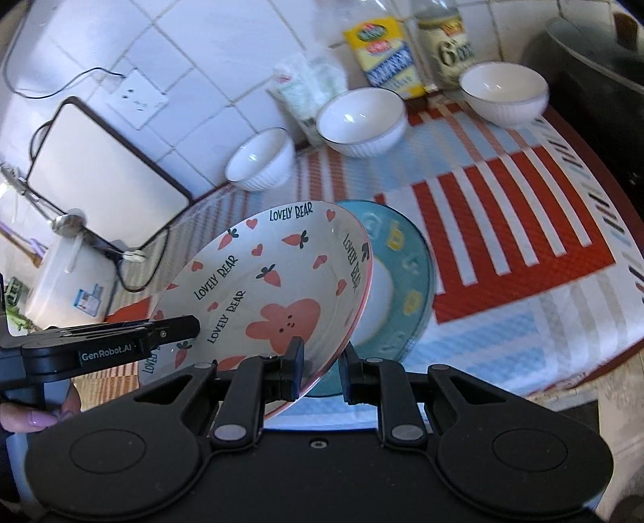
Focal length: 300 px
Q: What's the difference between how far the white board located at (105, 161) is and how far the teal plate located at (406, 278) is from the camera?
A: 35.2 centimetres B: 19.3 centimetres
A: B
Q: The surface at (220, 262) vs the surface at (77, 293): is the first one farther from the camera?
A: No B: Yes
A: A
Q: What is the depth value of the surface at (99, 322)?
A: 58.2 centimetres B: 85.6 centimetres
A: A
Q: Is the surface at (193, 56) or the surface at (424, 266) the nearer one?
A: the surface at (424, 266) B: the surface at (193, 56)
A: A
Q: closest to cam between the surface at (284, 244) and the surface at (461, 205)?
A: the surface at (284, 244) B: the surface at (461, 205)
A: A
